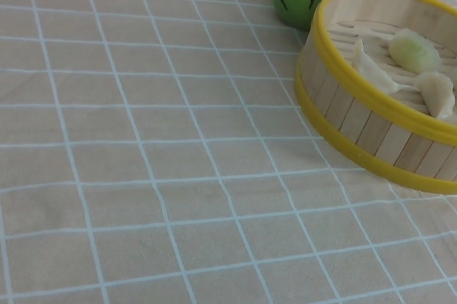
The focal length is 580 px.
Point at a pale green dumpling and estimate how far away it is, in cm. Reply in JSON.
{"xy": [414, 53], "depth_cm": 59.2}
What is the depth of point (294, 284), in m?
0.394
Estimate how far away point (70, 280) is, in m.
0.338
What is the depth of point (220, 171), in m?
0.441
